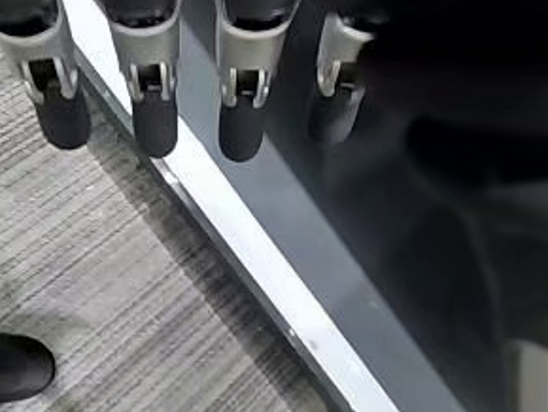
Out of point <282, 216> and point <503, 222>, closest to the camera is point <503, 222>.
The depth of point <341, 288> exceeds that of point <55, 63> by 42 centimeters.
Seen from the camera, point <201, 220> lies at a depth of 52 centimeters.
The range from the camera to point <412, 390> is 56 centimeters.
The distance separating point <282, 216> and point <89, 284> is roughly 22 centimeters.
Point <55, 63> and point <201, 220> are 39 centimeters apart.
